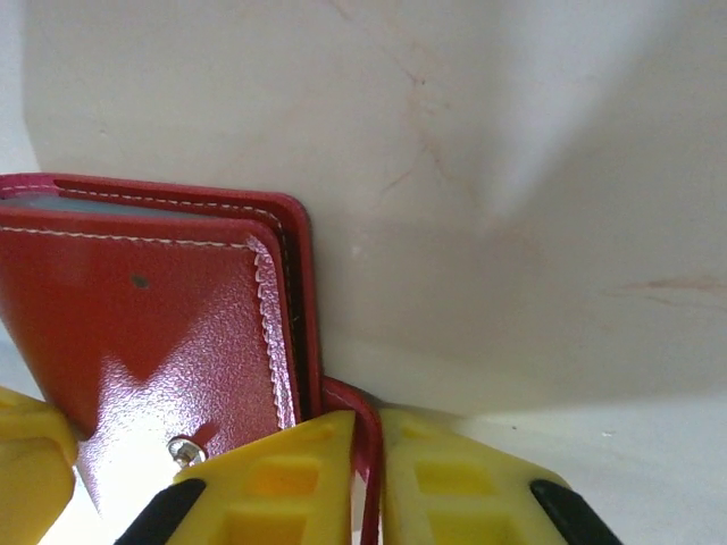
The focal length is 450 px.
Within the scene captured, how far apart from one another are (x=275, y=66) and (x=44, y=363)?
0.265 feet

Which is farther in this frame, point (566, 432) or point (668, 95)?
point (566, 432)

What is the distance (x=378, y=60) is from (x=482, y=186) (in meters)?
0.023

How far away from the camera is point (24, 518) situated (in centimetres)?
8.5

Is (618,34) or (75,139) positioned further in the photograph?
(75,139)

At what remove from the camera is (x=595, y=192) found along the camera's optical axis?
61 mm

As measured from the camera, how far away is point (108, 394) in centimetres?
9.6

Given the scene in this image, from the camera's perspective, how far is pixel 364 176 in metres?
0.072

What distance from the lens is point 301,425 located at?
0.081m

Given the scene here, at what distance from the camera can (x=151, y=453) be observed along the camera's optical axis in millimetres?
102

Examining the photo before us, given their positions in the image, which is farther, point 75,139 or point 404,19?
point 75,139

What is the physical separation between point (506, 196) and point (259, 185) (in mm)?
42

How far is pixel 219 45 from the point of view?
7.0 centimetres

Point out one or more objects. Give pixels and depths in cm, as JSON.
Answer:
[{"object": "holder", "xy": [148, 318], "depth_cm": 8.1}]

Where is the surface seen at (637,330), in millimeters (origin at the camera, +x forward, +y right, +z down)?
(68, 43, 9)

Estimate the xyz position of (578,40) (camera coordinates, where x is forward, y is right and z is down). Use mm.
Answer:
(54, 27, -28)

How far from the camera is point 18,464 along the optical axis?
0.086 m

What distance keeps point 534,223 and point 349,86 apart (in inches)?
1.34
